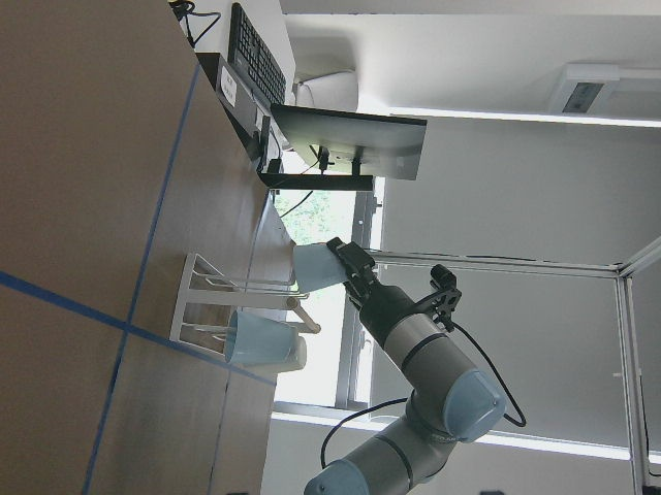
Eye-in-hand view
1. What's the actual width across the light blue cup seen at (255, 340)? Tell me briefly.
The physical width of the light blue cup seen at (255, 340) comes out to 66 millimeters.
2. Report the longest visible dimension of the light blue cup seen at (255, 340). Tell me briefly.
The longest measurement of the light blue cup seen at (255, 340) is around 93 millimeters.
